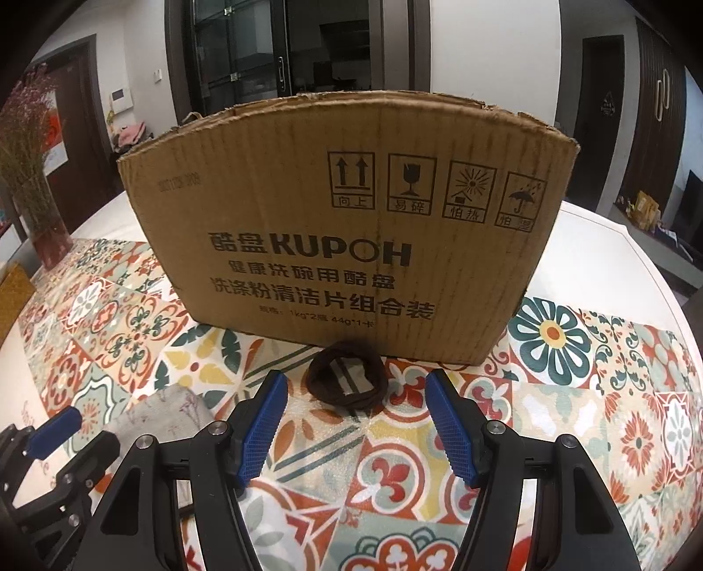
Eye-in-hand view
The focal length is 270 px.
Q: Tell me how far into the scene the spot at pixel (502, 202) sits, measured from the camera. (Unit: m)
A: 0.085
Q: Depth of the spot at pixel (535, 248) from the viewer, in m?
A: 0.095
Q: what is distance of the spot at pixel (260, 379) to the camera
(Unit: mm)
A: 172
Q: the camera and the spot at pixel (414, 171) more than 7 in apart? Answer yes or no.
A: no
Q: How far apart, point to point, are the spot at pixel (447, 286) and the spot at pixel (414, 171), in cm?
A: 5.6
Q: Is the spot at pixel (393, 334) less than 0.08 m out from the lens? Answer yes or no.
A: no
